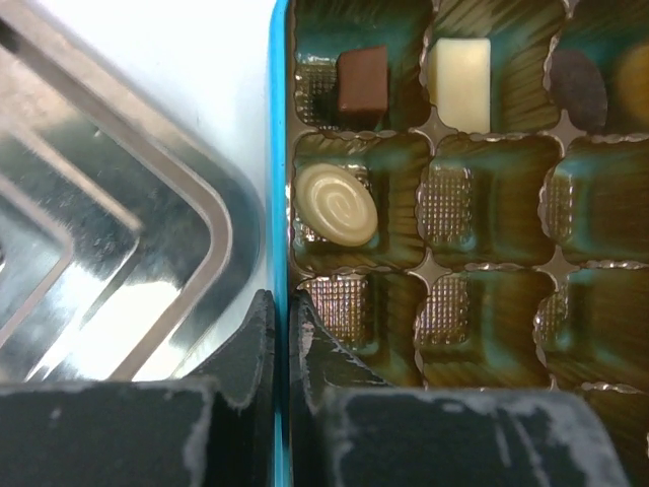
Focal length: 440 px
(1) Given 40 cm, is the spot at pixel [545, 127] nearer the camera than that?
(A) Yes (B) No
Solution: A
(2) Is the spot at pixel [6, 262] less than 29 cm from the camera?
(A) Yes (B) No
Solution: A
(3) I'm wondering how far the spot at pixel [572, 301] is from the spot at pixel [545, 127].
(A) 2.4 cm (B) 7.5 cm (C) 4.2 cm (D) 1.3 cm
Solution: B
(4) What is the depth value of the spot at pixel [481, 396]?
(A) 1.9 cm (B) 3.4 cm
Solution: B
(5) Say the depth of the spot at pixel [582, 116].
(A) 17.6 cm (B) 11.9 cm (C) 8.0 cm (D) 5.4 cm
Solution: A
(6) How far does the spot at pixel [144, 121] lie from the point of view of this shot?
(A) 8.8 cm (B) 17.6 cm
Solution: B
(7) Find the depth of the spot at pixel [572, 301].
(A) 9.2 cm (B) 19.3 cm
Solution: B
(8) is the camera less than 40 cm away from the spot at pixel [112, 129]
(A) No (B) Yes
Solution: B
